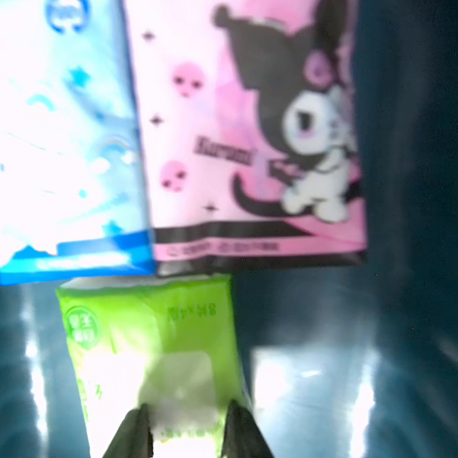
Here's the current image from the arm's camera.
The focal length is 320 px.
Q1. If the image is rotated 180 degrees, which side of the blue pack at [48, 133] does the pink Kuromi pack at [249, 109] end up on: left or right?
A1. left

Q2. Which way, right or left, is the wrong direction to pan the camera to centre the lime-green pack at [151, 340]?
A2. right

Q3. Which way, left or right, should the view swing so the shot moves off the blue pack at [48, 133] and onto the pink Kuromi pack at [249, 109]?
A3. right

